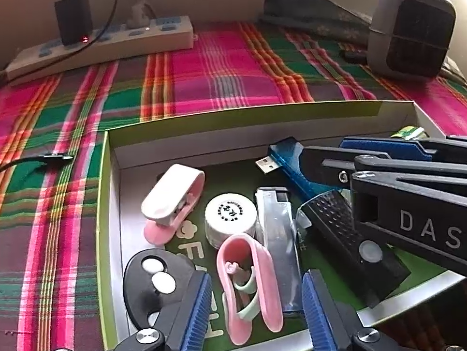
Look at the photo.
<question>In the image, to move the white round cap at (228, 219) to the pink clip at (250, 284), is the direction down or up?</question>
<answer>Down</answer>
<question>From what you can see on screen, is the pink-white clip at (173, 195) up or down from the black key fob at (153, 284)?</question>
<answer>Up</answer>
<question>To get to the white round cap at (228, 219), must the black key fob at (153, 284) move right or left in the picture?</question>
<answer>Right</answer>
<question>The black key fob at (153, 284) doesn't move. Which direction in the frame, up or down, does the green-rimmed box at (255, 114) have to travel to reach it?</question>
<answer>Down</answer>
<question>For a robot that picked up the green-rimmed box at (255, 114), which way would it carry it to reach the pink-white clip at (173, 195), left or right in the frame?</question>
<answer>Left</answer>
<question>Is the white round cap at (228, 219) too wide to fit in the gripper, which opens to 5 centimetres?</question>
<answer>No</answer>
<question>If the robot picked up the pink clip at (250, 284) and carried it to the green-rimmed box at (255, 114), would that object end up farther from the camera or closer to it than where it started?</question>
<answer>Farther</answer>
<question>Which way, left or right, should the black key fob at (153, 284) be dragged across the image to reach the pink clip at (250, 284)?</question>
<answer>Right</answer>
